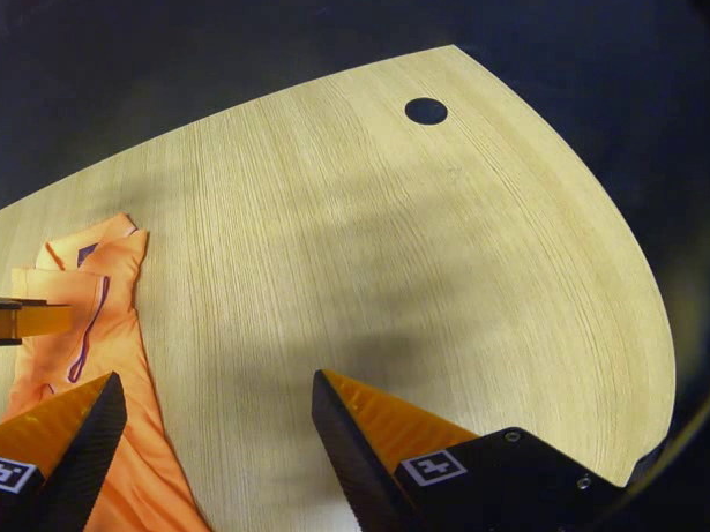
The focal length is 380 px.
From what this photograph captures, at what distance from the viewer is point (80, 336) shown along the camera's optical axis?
0.316m

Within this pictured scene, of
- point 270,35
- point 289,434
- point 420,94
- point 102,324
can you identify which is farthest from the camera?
point 420,94

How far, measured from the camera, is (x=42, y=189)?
0.476m

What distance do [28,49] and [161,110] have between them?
0.225m

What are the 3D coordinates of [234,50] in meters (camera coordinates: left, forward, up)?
(0.129, 0.382, 0.313)

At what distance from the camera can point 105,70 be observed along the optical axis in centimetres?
32.5

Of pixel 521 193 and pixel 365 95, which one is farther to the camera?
pixel 365 95

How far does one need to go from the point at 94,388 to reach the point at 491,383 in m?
0.276

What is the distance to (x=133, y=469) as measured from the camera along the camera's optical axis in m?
0.254

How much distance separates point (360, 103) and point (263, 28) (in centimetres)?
16.7

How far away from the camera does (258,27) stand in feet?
1.173

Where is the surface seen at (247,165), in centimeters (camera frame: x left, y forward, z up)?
(12.8, 42.6, 14.1)

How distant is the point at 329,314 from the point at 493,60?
554 millimetres

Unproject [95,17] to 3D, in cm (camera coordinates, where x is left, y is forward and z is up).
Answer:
(25.6, 24.5, 31.8)

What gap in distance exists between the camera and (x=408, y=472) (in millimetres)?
82

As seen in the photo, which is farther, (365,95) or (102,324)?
(365,95)

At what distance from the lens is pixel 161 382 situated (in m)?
0.303

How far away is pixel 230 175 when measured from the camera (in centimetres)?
42.1

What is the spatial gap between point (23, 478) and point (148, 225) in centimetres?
41.6

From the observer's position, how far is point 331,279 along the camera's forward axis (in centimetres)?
34.0

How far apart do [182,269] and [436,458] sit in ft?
1.147

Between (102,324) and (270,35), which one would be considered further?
(270,35)

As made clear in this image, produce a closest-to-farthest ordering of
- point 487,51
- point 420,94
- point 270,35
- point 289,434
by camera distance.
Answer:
1. point 289,434
2. point 270,35
3. point 420,94
4. point 487,51
